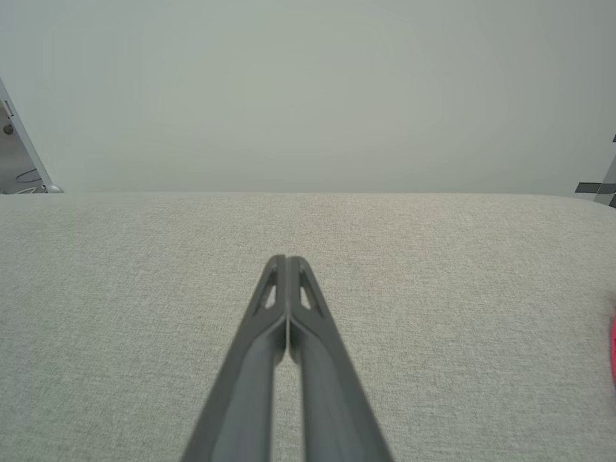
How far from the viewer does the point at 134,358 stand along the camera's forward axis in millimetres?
232

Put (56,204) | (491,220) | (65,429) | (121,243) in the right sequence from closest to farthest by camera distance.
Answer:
(65,429) → (121,243) → (491,220) → (56,204)

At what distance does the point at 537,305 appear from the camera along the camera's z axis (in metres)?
0.28

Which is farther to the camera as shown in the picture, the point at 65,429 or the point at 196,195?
the point at 196,195

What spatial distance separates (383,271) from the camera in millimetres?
310

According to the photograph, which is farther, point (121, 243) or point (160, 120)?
point (160, 120)

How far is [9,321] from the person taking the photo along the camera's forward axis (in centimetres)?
25.9

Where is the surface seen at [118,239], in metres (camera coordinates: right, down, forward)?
(-0.214, 0.009, 0.357)

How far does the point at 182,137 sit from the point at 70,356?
52.3cm

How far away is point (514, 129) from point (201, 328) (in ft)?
1.90

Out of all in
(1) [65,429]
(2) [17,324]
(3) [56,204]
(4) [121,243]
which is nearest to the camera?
(1) [65,429]

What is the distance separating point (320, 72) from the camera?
55.9cm

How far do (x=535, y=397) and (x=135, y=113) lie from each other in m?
0.74

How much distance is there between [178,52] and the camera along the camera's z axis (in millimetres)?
570

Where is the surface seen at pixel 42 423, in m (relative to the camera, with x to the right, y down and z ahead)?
(-0.171, 0.125, 0.194)

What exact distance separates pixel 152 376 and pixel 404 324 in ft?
0.61

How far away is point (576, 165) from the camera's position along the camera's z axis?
59.4cm

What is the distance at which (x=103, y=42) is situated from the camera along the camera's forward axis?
575mm

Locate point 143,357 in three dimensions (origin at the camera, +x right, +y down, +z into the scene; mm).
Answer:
(-120, 93, 233)

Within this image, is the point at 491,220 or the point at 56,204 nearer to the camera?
the point at 491,220

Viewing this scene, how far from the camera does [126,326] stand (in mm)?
254

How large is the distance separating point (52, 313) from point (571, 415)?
384mm

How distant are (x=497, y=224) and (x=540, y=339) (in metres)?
0.16
